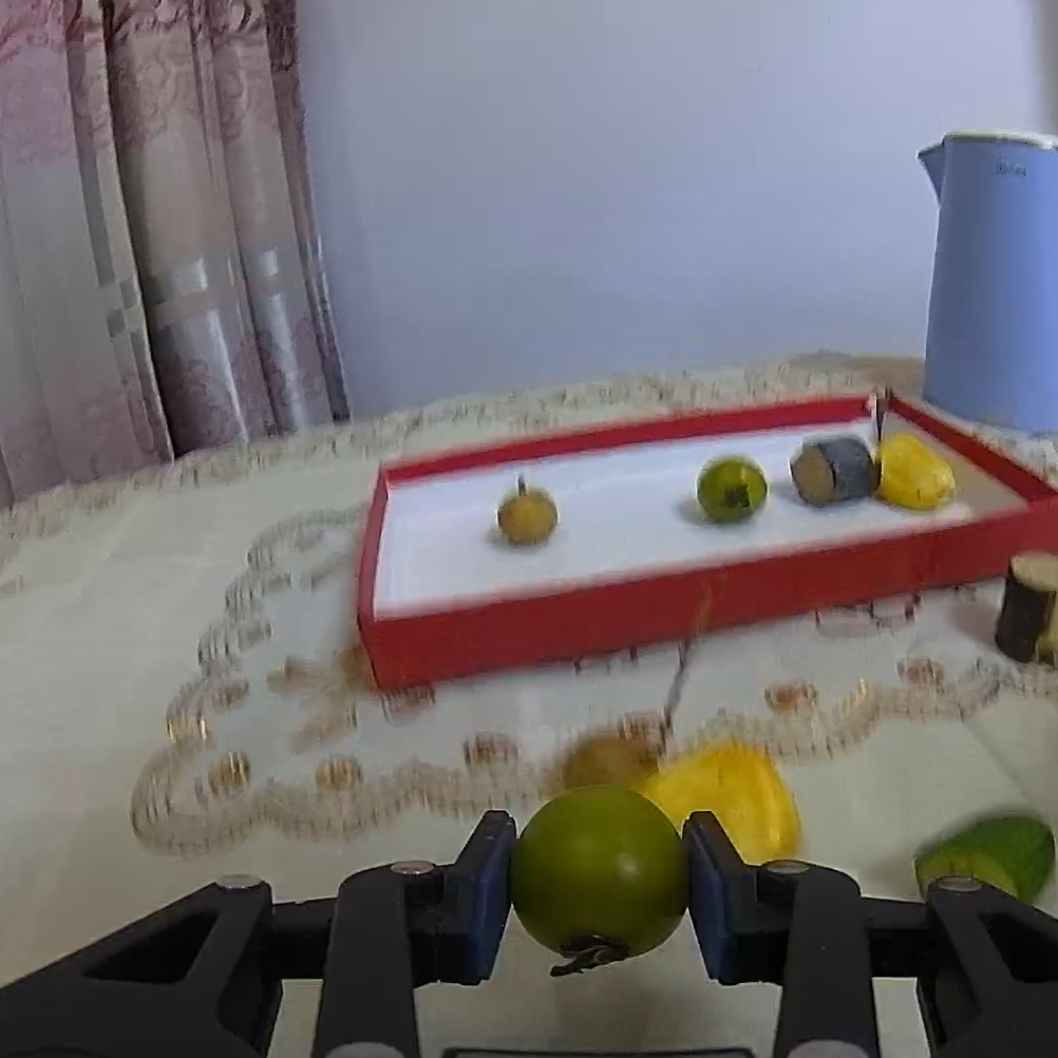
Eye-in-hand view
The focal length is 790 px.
Measured from the camera, the red-edged white tray near column 444, row 561 is 385 millimeters away.
From the lens, the green round fruit near column 731, row 484 is about 376 millimeters away.
The breadth of the green round fruit near column 731, row 484 is about 35 millimeters.
By my estimate, the yellow fruit near column 919, row 479 is 383 millimeters from the camera.
